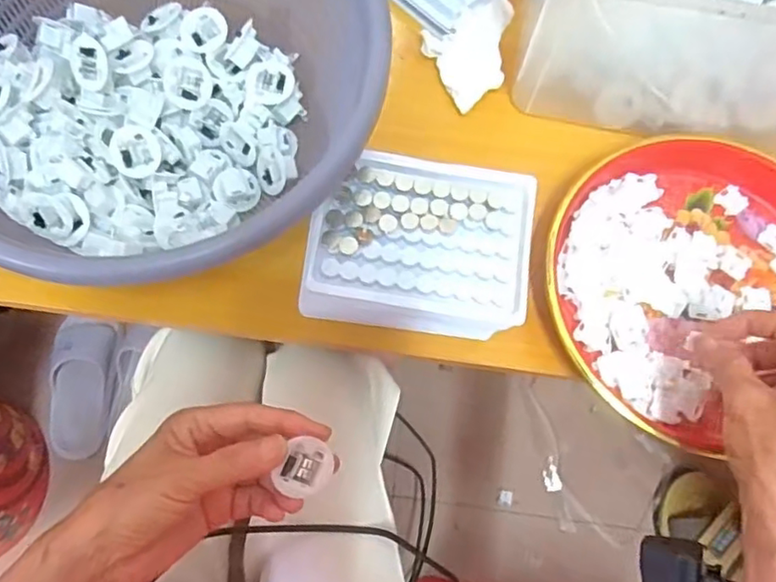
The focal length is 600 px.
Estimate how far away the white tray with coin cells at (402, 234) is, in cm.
39.4
